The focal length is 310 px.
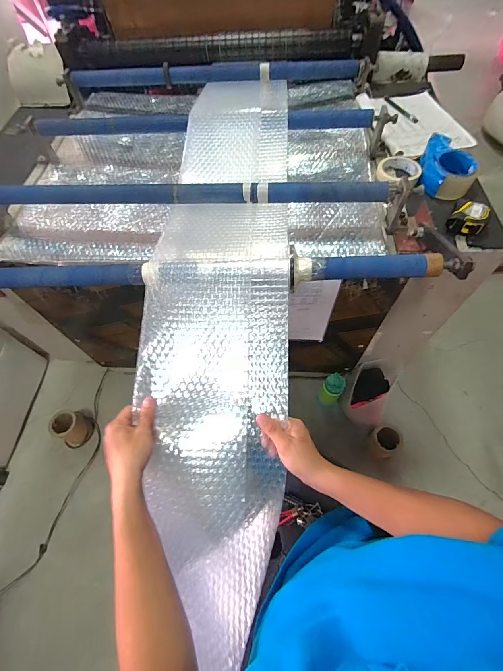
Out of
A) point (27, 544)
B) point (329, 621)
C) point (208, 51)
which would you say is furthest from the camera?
point (27, 544)

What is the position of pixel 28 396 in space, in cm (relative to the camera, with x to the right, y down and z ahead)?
(-91.3, 25.0, 125.5)

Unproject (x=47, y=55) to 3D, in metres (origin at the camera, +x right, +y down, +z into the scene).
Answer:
(-0.634, -0.870, 0.953)

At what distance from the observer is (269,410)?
1.460 feet

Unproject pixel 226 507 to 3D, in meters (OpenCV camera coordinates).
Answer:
(-0.034, 0.238, 0.423)

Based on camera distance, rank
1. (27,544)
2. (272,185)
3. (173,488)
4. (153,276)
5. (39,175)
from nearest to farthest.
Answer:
1. (173,488)
2. (153,276)
3. (272,185)
4. (39,175)
5. (27,544)

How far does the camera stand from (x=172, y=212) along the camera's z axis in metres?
0.704

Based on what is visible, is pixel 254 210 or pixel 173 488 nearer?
pixel 173 488

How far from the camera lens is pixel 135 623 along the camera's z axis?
12.69 inches

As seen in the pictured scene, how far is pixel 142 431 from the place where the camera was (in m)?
0.419

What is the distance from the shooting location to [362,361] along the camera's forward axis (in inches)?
39.79

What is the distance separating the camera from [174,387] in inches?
18.06

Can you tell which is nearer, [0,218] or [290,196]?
[290,196]

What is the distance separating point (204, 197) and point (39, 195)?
1.087ft

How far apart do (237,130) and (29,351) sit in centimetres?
116.3

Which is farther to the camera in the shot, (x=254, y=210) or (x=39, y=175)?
(x=39, y=175)

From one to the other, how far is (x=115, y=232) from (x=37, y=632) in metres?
1.246

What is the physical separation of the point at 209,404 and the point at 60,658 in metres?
1.152

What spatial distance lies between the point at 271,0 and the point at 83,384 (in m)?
1.575

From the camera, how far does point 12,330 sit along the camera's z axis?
1177 mm

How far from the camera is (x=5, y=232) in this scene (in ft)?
2.267

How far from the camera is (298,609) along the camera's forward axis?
311 millimetres

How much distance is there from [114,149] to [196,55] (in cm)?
41.6
